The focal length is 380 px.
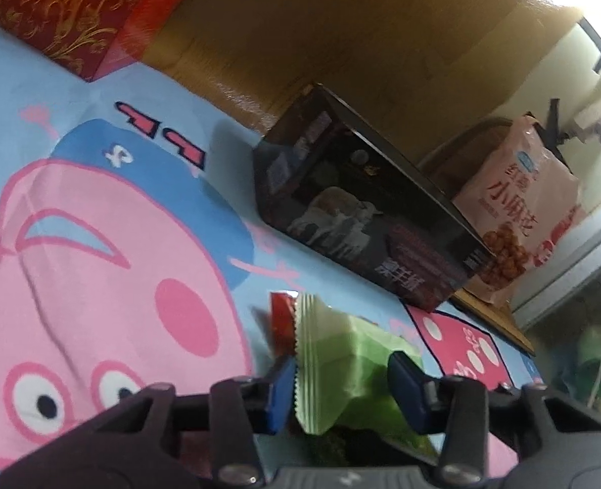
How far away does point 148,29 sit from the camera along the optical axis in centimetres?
25.5

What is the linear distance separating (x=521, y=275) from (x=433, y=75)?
31.2 centimetres

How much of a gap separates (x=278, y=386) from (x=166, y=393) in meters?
0.034

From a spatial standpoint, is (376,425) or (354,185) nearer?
(376,425)

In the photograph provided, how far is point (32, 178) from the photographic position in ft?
0.437

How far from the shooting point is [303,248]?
0.858ft

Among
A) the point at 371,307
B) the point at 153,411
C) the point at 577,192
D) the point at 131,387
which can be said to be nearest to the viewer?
the point at 153,411

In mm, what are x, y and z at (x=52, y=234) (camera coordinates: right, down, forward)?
(-99, -6, 126)

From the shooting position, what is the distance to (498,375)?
35.4 centimetres

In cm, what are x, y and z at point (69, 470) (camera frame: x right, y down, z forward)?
(-4.7, 4.2, 5.3)

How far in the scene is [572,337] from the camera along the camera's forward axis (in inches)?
23.56

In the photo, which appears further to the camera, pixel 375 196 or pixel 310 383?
pixel 375 196

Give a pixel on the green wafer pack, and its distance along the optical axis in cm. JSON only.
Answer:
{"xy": [340, 362], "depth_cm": 13.7}

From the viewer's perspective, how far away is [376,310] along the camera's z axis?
0.887 ft

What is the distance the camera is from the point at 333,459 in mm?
131

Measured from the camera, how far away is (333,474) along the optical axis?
5.8 centimetres

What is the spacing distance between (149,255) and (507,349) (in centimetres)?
48.5

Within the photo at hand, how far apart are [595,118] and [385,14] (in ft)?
1.159
